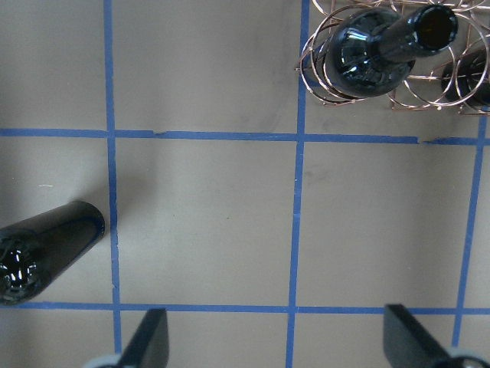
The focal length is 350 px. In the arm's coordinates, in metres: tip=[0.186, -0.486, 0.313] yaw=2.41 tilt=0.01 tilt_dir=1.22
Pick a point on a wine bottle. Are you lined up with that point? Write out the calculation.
Wine bottle: pixel (43, 244)
Going straight down, the gripper lands at: (255, 203)
Offset right in the image ≈ -0.205 m
Offset up in the image ≈ -0.014 m
Image right, in the arm's axes = (cos(yaw), sin(yaw)) = (cos(2.41), sin(2.41)) = (-0.744, 0.668)
Image up, in the arm's axes = (-sin(yaw), cos(yaw)) = (-0.668, -0.744)
Move = offset right × image right + offset up × image up = -0.205 × (-0.744, 0.668) + (-0.014) × (-0.668, -0.744) = (0.162, -0.127) m
Target = tip + move = (0.186, -0.486) + (0.162, -0.127) = (0.348, -0.613) m
Length of the move = √(0.162² + (-0.127)²) = 0.206 m
Lined up (within 0.02 m)? 0.206 ≥ 0.02, so no
